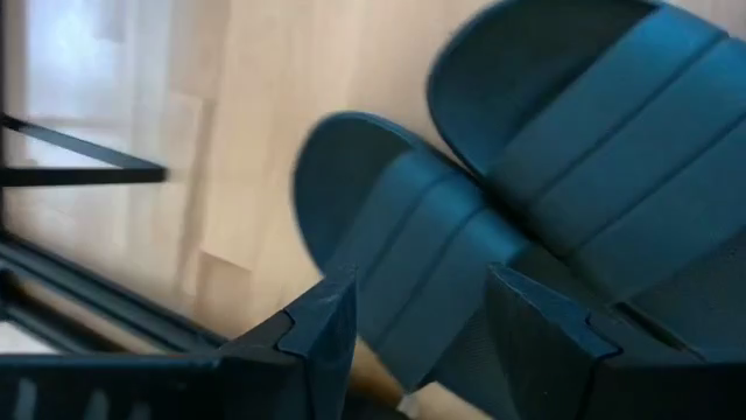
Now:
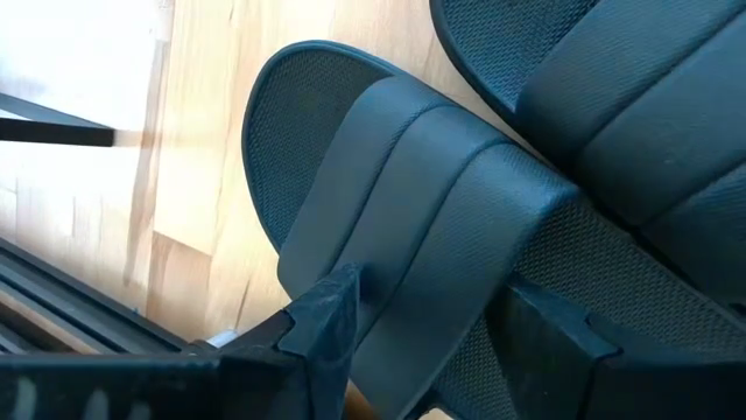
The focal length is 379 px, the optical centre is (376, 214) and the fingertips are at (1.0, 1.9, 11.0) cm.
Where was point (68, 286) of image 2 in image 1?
[124, 296]
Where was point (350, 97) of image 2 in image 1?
[381, 159]
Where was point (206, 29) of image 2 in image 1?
[248, 94]
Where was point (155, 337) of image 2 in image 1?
[204, 338]
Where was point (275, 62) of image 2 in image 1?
[321, 127]
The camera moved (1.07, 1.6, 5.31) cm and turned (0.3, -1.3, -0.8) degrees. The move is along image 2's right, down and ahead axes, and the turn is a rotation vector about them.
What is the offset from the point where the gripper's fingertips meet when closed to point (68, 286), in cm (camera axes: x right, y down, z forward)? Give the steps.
Same point in image 1: (124, 296)
Lens distortion: small
Without the rotation = (124, 296) rotated by (-0.3, 1.3, 0.8) degrees = (135, 293)
Shift in x = 135 - 68 = 67 px
Pixels from centre = 135 - 376 = -241 px
Depth = (focal length × move right - pixels from centre × move ahead) / shift = (379 × 1.07 - (-241) × 5.31) / 67 = (405.53 - (-1279.71)) / 67 = 1685.24 / 67 = 25.2 cm
Right of the camera ≈ -20.8 cm
Down from the camera ≈ 4.9 cm
Offset = (right, down, depth) - fingertips = (-20.8, 4.9, 25.2) - (1.0, 1.9, 11.0) = (-21.8, 3.0, 14.2) cm
Would the fingertips close on that exact spot? no
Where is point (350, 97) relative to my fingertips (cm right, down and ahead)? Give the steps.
Same point in image 1: (381, 159)
Lens distortion: small
Without the rotation = (381, 159) rotated by (-0.3, 1.3, 0.8) degrees = (390, 161)
Shift in y = 161 - 97 = 64 px
Pixels from centre = 161 - 214 = -53 px
Depth = (focal length × move down - pixels from centre × move ahead) / shift = (379 × 1.6 - (-53) × 5.31) / 64 = (606.4 - (-281.43)) / 64 = 887.83 / 64 = 13.9 cm
Right of the camera = (x - centre x) × depth / focal length = (350 - 376) × 13.9 / 379 = -1.0 cm
Down from the camera = (y - centre y) × depth / focal length = (97 - 214) × 13.9 / 379 = -4.3 cm
Offset = (right, down, depth) - fingertips = (-1.0, -4.3, 13.9) - (1.0, 1.9, 11.0) = (-2.0, -6.2, 2.9) cm
Would the fingertips close on that exact spot? no
